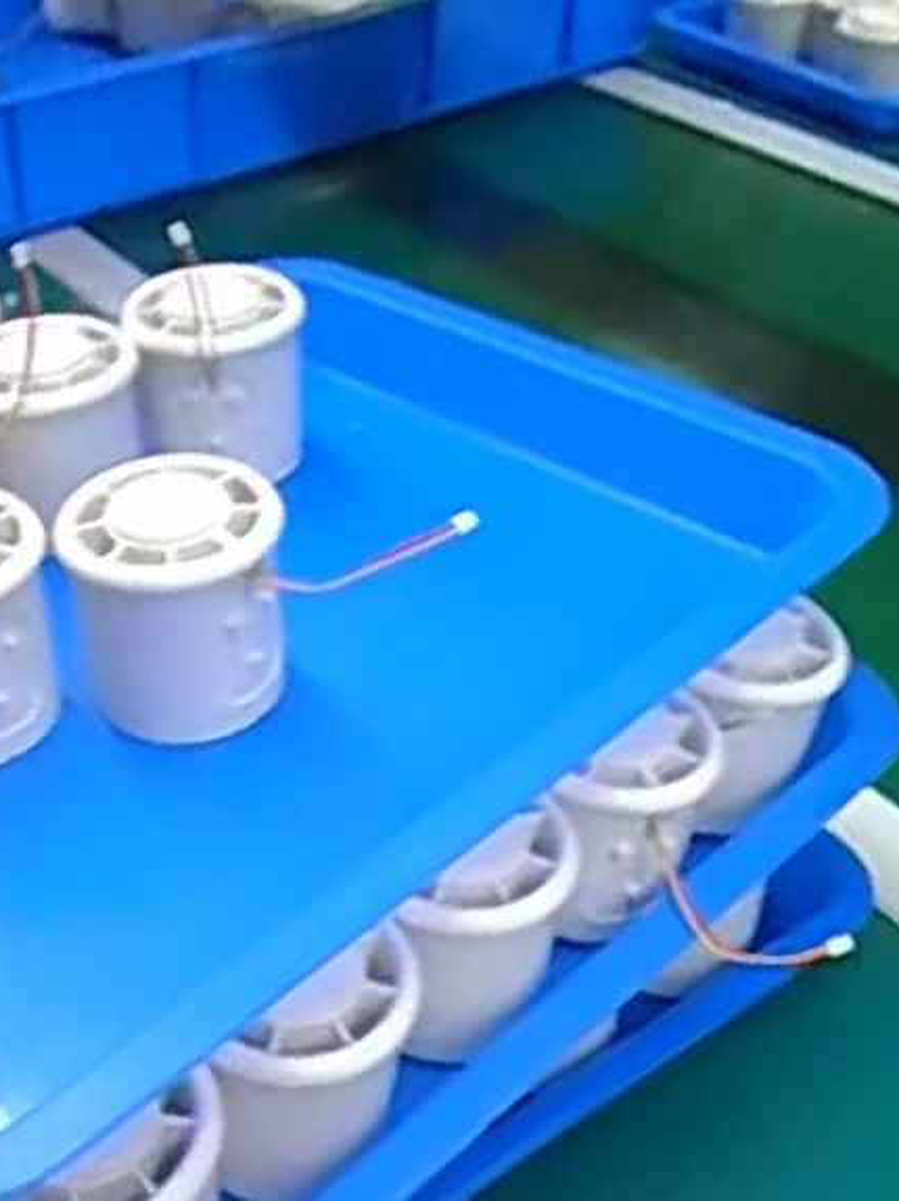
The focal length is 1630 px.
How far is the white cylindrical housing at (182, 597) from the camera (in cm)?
42.9
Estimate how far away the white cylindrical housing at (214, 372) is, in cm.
52.2
